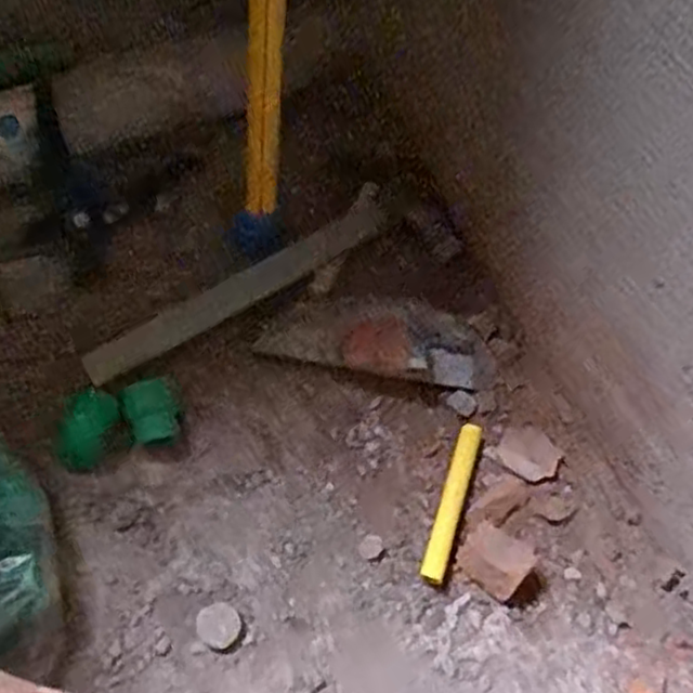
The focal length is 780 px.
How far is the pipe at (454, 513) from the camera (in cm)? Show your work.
Edge pixels: (475, 424), (429, 583)
Physical span ≈ 12.4 cm
Span in pixels = √((475 − 429)² + (583 − 424)²) = 166 px
Depth = focal length × physical span / span in pixels = 780 × 12.4 / 166 = 58.3 cm
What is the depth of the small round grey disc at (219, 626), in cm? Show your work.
Edge pixels: (219, 602), (219, 651)
Physical span ≈ 3.5 cm
Span in pixels = 651 − 602 = 49 px
Depth = focal length × physical span / span in pixels = 780 × 3.5 / 49 = 55.7 cm
